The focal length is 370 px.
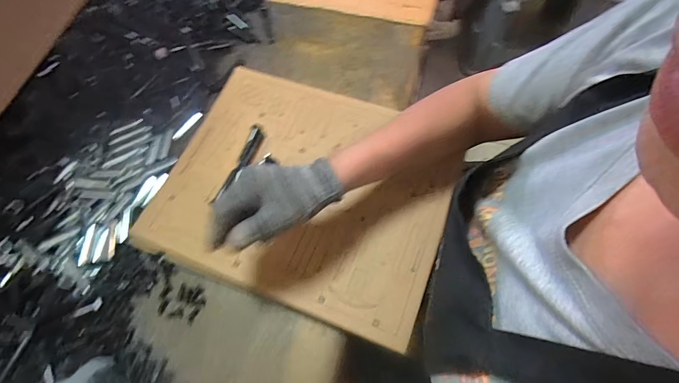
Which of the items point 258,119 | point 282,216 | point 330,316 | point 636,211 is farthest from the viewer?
point 258,119

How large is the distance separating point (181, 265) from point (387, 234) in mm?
259

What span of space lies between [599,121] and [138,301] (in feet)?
1.627

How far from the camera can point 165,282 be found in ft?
1.512

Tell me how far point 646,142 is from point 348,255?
0.313 m

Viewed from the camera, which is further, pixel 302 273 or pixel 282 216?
pixel 302 273

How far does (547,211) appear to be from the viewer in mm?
243

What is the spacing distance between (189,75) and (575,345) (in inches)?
22.29

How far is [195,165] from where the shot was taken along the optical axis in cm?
50.5

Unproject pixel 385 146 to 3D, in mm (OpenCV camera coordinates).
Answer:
(48, -48, 389)

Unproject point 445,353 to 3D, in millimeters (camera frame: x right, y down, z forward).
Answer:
(83, 126, 288)

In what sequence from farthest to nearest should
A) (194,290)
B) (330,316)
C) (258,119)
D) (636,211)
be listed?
(258,119), (194,290), (330,316), (636,211)

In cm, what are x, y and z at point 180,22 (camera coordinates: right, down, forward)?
(-23.2, -24.6, 53.7)

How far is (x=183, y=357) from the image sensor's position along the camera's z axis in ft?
1.384

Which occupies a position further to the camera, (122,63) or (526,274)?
(122,63)

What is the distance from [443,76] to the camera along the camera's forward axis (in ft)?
3.939

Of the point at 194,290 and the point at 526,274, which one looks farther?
the point at 194,290

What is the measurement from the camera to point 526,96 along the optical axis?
323mm

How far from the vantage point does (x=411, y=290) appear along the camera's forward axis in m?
0.421

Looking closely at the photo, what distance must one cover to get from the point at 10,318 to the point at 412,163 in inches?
18.70

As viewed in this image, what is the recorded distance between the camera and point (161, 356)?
0.421 meters

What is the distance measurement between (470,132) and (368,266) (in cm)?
19.2

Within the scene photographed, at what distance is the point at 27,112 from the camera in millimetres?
494
